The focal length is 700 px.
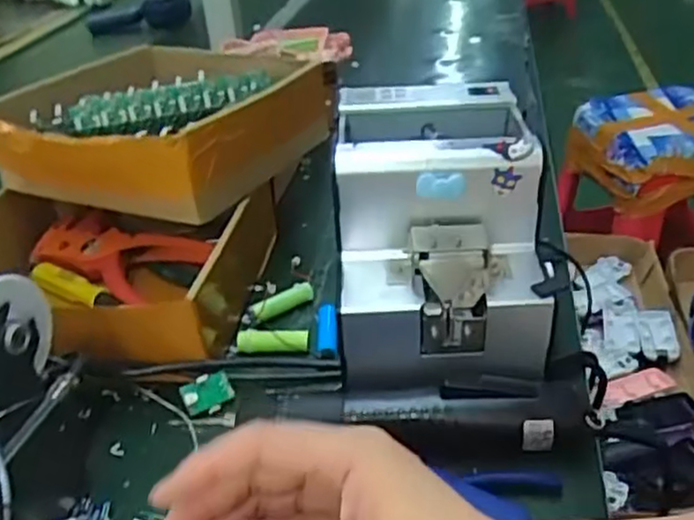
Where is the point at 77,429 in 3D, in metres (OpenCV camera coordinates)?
(-0.167, 0.105, 0.442)

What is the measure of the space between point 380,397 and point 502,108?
0.695ft

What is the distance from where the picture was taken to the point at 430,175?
408 millimetres

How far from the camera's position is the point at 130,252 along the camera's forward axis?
575 mm

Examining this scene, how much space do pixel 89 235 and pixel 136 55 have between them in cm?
18.8

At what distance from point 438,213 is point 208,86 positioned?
0.801ft

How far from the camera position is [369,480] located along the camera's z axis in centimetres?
26.8

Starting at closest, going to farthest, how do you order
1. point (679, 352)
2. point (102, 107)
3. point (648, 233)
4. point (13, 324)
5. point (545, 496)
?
point (13, 324) → point (545, 496) → point (102, 107) → point (679, 352) → point (648, 233)

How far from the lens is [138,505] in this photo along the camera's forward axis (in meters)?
0.40

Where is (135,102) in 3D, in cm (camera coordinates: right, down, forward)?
(-16.2, -12.1, 55.1)

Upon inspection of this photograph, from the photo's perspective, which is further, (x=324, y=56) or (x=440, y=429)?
(x=324, y=56)

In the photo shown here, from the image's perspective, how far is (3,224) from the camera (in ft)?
2.27

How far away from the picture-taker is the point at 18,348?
0.34m

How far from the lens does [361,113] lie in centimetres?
47.9

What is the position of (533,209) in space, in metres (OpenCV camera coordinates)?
(0.113, -0.031, 0.423)

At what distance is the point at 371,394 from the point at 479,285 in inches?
3.48

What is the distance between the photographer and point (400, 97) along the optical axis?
478 millimetres

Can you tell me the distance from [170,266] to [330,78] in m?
0.34

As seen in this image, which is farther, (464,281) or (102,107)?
(102,107)

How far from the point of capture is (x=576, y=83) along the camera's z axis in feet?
8.17

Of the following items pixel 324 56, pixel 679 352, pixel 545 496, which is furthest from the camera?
pixel 679 352

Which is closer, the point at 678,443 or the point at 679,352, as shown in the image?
the point at 678,443

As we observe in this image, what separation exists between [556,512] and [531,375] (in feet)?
0.26
